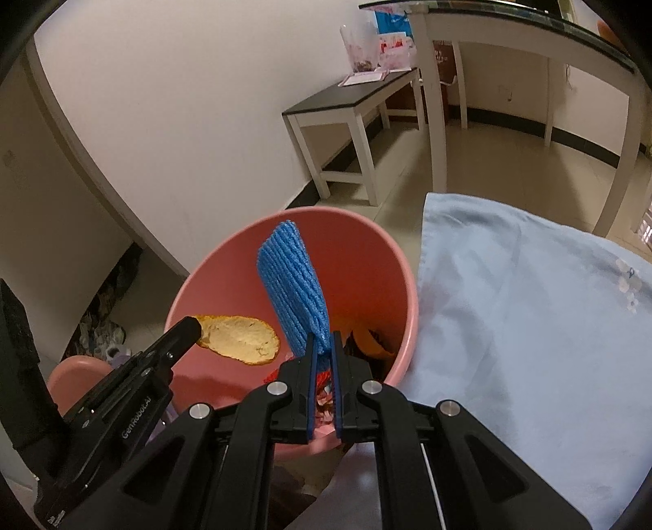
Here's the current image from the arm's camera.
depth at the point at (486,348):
13.6 centimetres
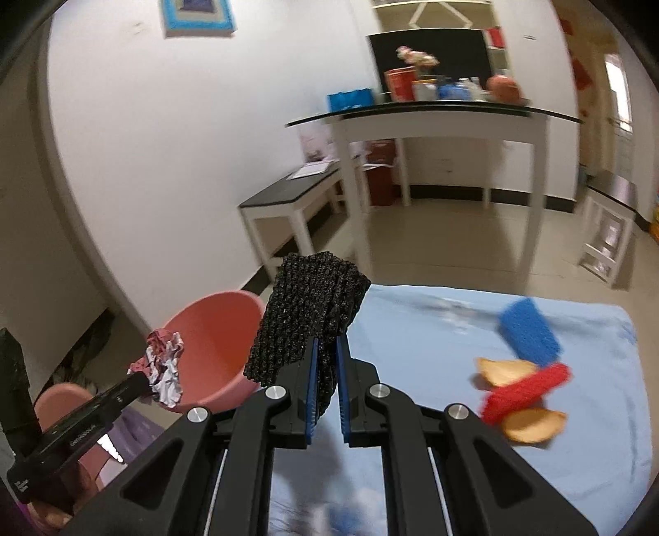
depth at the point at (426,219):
154.3 centimetres
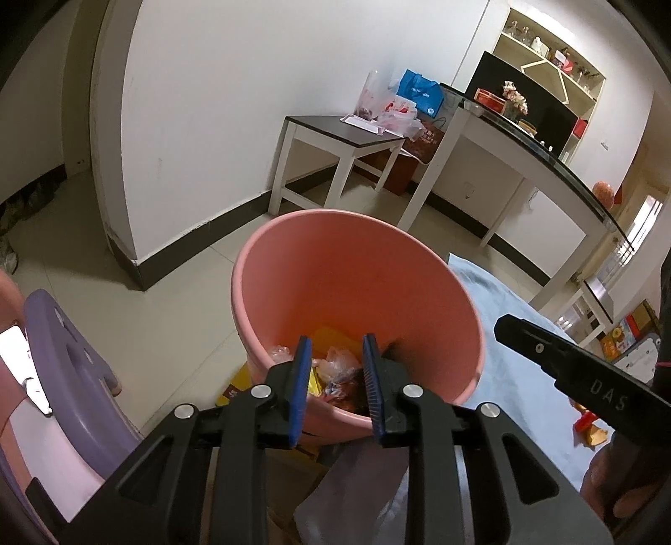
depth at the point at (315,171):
135.6 centimetres
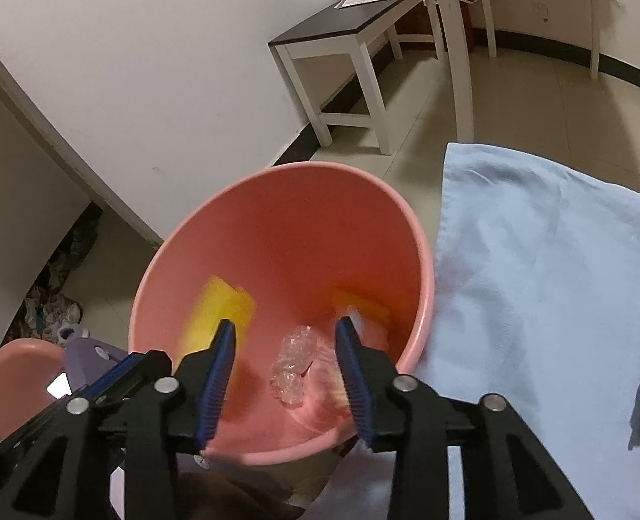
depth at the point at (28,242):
118.2 centimetres
